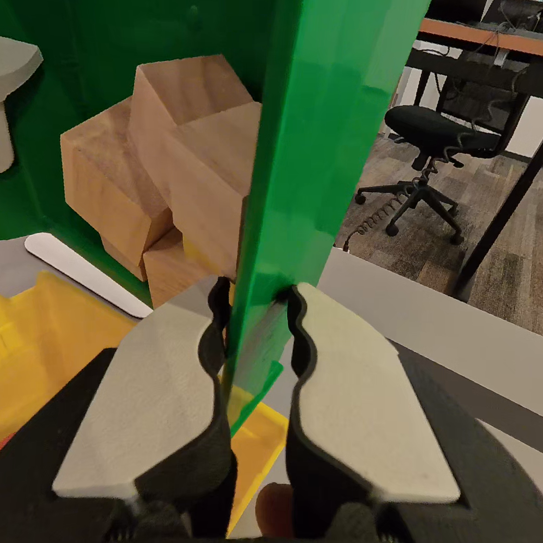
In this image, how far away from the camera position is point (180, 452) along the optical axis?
64 millimetres

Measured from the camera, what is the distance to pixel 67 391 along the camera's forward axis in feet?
0.25

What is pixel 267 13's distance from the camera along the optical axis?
0.494 ft

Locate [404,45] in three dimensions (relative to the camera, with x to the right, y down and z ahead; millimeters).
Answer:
(40, -67, 126)

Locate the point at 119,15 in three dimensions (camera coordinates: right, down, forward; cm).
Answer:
(-7.4, -12.1, 19.4)

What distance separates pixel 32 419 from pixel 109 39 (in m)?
0.20

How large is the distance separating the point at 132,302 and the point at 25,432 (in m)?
0.35

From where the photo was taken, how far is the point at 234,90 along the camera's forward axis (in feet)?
0.51

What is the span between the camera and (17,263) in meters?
0.43

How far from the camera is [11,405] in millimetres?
273

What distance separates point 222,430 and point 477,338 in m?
0.46

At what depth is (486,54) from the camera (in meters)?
1.38

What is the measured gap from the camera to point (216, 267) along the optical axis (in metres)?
0.16

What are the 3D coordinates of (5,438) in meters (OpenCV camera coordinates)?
(-0.201, 0.127, 0.262)

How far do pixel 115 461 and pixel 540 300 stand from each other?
7.472 ft

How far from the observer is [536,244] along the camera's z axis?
2432 mm
